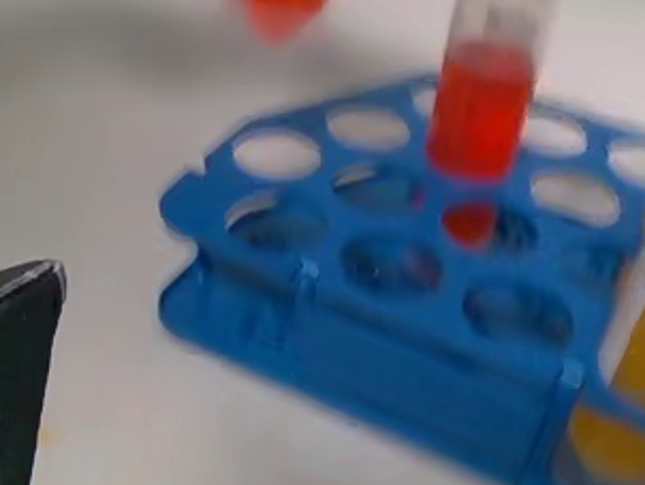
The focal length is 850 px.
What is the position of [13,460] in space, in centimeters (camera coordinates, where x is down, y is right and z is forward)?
(2.1, -3.0, 8.1)

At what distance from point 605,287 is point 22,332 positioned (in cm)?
18.8

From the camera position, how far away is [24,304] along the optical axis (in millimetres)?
84

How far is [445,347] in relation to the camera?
20.7 centimetres

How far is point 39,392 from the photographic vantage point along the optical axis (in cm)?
8.8

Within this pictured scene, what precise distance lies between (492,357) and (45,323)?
133 millimetres

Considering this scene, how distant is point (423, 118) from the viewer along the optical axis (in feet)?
0.927

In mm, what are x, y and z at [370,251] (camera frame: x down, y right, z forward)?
(2, 13, 233)

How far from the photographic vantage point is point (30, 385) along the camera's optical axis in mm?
85

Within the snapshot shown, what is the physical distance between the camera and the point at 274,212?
0.242m

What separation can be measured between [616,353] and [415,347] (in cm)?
4.6

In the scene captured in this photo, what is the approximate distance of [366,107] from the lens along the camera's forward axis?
28.9 centimetres

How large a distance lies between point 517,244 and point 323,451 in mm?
82

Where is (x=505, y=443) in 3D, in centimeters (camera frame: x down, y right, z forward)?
(5.0, 4.6, 21.4)

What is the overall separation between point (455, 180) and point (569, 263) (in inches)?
1.65

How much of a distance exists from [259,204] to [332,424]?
6.6 cm

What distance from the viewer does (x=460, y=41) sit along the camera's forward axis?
0.785ft

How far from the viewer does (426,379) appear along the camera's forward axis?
0.212 metres
